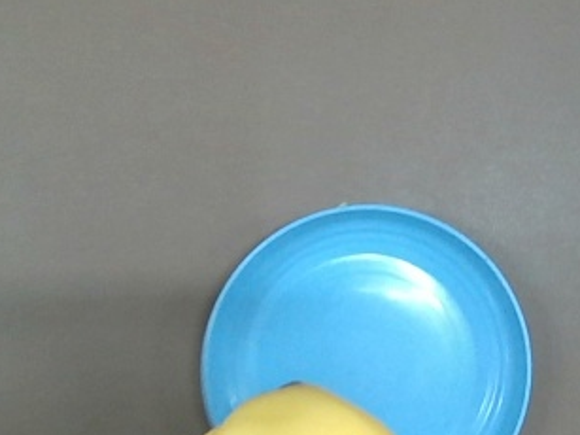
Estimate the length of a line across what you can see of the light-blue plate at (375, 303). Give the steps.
Physical size ≈ 19.4 cm
Edge pixels: (224, 287), (530, 390)
Apparent size = √((530 - 224)² + (390 - 287)²) = 323 px
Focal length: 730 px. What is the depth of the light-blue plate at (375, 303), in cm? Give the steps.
Distance = focal length × physical size / apparent size = 730 × 19.4 / 323 = 43.8 cm
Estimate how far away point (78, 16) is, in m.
0.460
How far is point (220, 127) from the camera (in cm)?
46.0
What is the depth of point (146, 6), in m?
0.459
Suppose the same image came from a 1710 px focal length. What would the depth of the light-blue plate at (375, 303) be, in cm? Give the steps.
Distance = focal length × physical size / apparent size = 1710 × 19.4 / 323 = 102.7 cm
